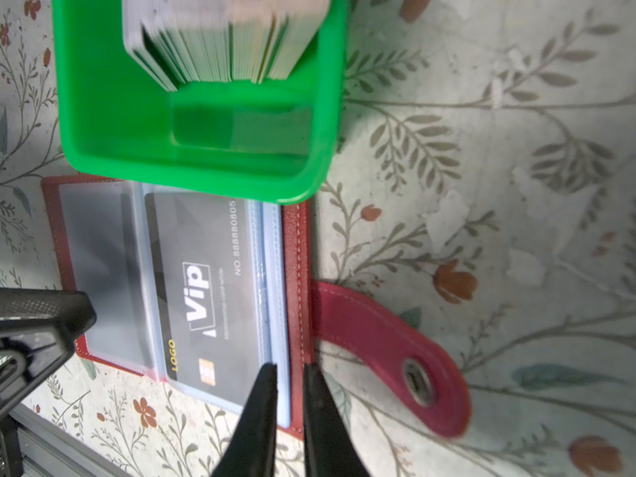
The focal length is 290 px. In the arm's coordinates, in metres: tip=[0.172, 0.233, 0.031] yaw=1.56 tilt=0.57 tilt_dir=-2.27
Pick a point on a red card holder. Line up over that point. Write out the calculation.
Red card holder: pixel (299, 276)
Where the gripper would land: (306, 354)
Gap right in the picture ≈ -0.002 m
Gap up in the picture ≈ 0.028 m
Picture right, in the arm's axes = (cos(yaw), sin(yaw)) = (cos(1.56), sin(1.56)) = (0.011, 1.000)
Picture up, in the arm's axes = (-sin(yaw), cos(yaw)) = (-1.000, 0.011)
Move = gap right × picture right + gap up × picture up = -0.002 × (0.011, 1.000) + 0.028 × (-1.000, 0.011) = (-0.028, -0.002) m
New position = tip + move = (0.172, 0.233) + (-0.028, -0.002) = (0.144, 0.231) m
Distance to move = √((-0.028)² + (-0.002)²) = 0.028 m
Already lined up (within 0.02 m)? 0.028 ≥ 0.02, so no
